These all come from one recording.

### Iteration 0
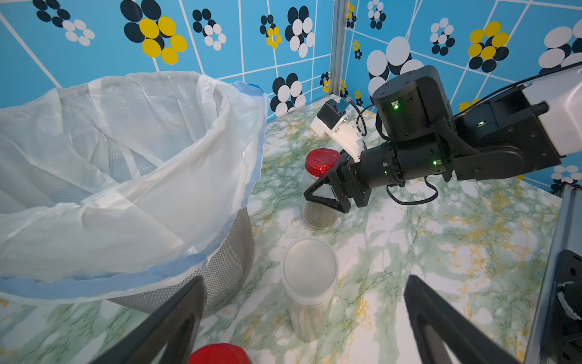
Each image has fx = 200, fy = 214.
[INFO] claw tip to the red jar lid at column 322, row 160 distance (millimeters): 261

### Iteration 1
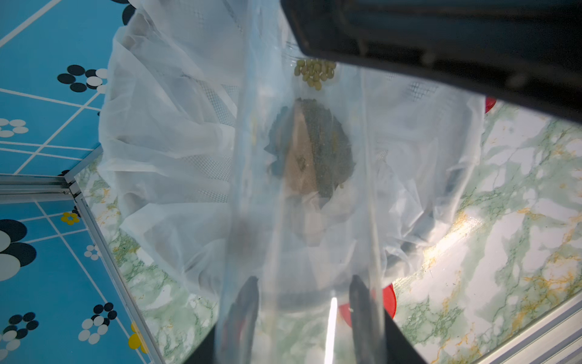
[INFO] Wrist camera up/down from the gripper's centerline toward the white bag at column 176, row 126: up
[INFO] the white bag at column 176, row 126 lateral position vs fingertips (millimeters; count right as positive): -106

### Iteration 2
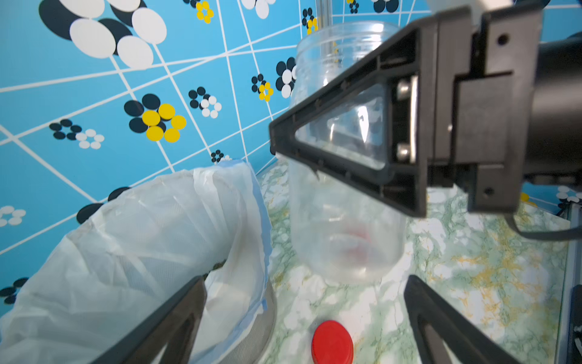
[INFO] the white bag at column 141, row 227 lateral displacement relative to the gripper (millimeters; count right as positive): -245
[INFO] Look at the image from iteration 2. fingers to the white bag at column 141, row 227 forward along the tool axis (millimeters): 180
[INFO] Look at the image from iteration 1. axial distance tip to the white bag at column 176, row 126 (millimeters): 109
